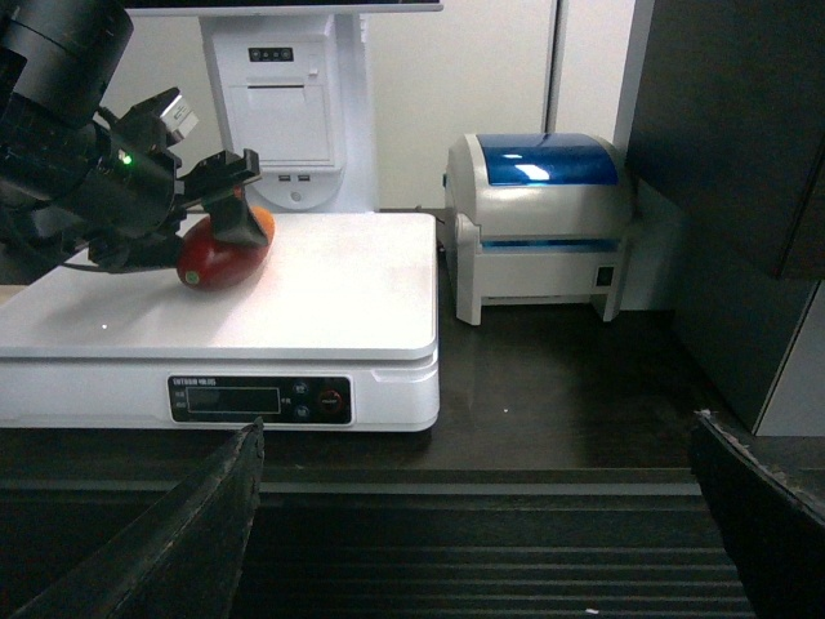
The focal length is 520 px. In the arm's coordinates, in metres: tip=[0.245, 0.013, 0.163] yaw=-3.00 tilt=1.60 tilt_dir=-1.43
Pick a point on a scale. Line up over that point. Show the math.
Scale: pixel (121, 366)
Where the gripper would land: below the picture
Gap right in the picture ≈ -0.227 m
Gap up in the picture ≈ 0.227 m
Picture right, in the arm's axes = (cos(yaw), sin(yaw)) = (cos(-3.00), sin(-3.00)) = (-0.990, -0.141)
Picture up, in the arm's axes = (-sin(yaw), cos(yaw)) = (0.141, -0.990)
Move = gap right × picture right + gap up × picture up = -0.227 × (-0.990, -0.141) + 0.227 × (0.141, -0.990) = (0.257, -0.193) m
Target = tip + move = (0.245, 0.013) + (0.257, -0.193) = (0.502, -0.180) m
Distance to move = √(0.257² + (-0.193)²) = 0.321 m
Lined up before the move (within 0.02 m)? 0.321 ≥ 0.02, so no
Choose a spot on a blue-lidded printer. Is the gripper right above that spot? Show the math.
Blue-lidded printer: pixel (539, 206)
Where the gripper would land: below the picture
Gap right in the picture ≈ 0.092 m
Gap up in the picture ≈ 0.403 m
Picture right, in the arm's axes = (cos(yaw), sin(yaw)) = (cos(-3.00), sin(-3.00)) = (-0.990, -0.141)
Picture up, in the arm's axes = (-sin(yaw), cos(yaw)) = (0.141, -0.990)
Move = gap right × picture right + gap up × picture up = 0.092 × (-0.990, -0.141) + 0.403 × (0.141, -0.990) = (-0.034, -0.412) m
Target = tip + move = (0.245, 0.013) + (-0.034, -0.412) = (0.211, -0.399) m
Distance to move = √((-0.034)² + (-0.412)²) = 0.413 m
Lined up (within 0.02 m)? 0.413 ≥ 0.02, so no
